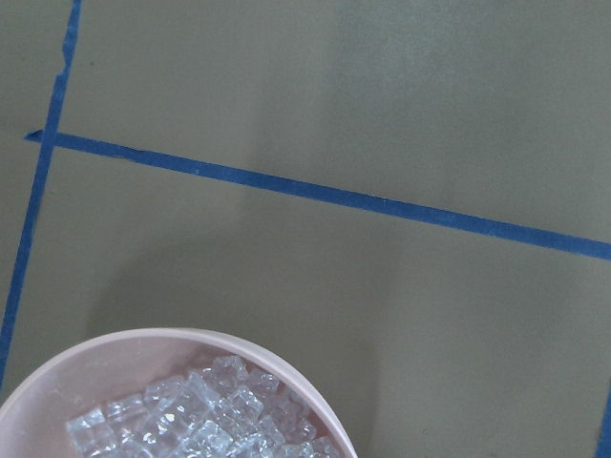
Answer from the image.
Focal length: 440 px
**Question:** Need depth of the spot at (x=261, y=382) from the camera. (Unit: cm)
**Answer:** 26.8

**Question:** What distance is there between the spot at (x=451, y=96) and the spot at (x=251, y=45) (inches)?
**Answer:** 5.4

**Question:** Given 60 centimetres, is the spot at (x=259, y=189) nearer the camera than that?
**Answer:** Yep.

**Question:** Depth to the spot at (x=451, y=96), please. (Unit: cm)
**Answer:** 28.4

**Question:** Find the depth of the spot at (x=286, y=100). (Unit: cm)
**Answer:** 29.6

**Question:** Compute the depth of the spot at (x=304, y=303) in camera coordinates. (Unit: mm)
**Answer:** 291

